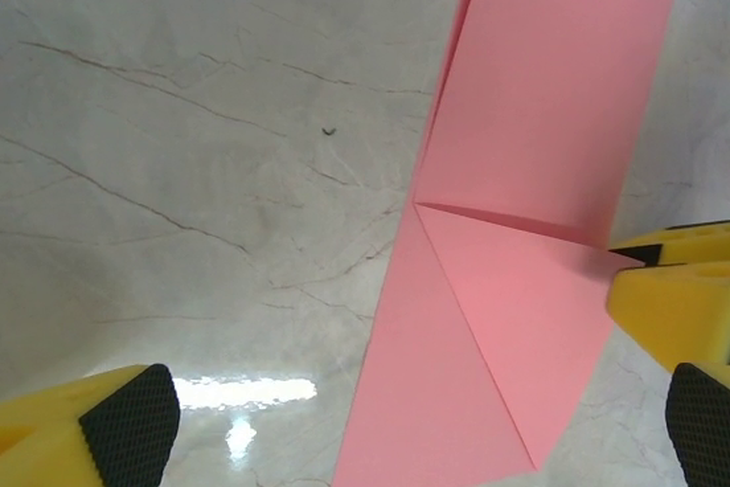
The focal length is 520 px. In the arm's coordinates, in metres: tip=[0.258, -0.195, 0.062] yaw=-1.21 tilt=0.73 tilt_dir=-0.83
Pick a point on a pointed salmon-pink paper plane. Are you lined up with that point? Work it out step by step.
Pointed salmon-pink paper plane: at (492, 326)
Going straight down, the gripper lands at: (299, 310)
Offset right in the image ≈ 0.069 m
Offset up in the image ≈ -0.025 m
Image right, in the arm's axes = (cos(yaw), sin(yaw)) = (cos(-1.21), sin(-1.21)) = (0.353, -0.936)
Image up, in the arm's axes = (-sin(yaw), cos(yaw)) = (0.936, 0.353)
Move = offset right · image right + offset up · image up = 0.069 · (0.353, -0.936) + (-0.025) · (0.936, 0.353) = (0.001, -0.073) m
Target = tip + move = (0.258, -0.195) + (0.001, -0.073) = (0.259, -0.268) m
Length of the move = √(0.001² + (-0.073)²) = 0.073 m
Lined up (within 0.02 m)? 0.073 ≥ 0.02, so no
